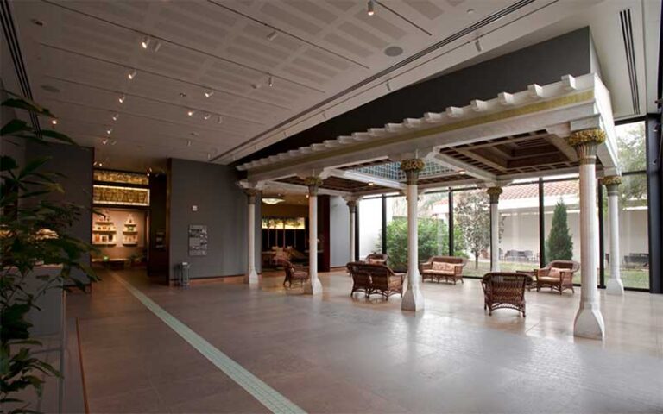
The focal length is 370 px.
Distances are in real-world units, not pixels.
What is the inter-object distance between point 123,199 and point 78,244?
16.9m

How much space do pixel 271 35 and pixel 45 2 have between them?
2.44 meters

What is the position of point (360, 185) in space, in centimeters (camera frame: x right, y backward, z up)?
(109, -1395, 83)

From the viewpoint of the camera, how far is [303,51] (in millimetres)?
5195

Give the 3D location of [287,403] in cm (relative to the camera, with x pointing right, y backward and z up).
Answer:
(-40, -342, -181)

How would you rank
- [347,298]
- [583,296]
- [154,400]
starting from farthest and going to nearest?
[347,298] > [583,296] > [154,400]

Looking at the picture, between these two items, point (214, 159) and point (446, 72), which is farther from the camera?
point (214, 159)

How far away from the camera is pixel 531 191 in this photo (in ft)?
41.8

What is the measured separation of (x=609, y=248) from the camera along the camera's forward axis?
10.5 metres

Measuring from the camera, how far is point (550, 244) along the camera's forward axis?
12.1 metres

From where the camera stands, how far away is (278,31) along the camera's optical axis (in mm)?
4668

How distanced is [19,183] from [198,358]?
12.2 ft

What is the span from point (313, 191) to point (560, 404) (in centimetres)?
768

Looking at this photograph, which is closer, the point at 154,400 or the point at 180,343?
the point at 154,400

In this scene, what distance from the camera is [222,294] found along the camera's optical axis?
982 cm

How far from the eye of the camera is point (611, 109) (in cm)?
877

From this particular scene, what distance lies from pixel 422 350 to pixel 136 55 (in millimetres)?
5643

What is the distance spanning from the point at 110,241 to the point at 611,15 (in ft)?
65.8

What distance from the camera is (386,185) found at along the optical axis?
13.1 m

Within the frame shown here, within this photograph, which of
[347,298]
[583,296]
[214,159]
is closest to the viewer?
[583,296]

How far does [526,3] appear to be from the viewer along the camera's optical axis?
165 inches

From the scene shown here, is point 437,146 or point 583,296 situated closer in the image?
point 583,296

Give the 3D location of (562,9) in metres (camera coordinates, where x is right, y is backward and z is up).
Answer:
(2.63, -4.23, 2.26)
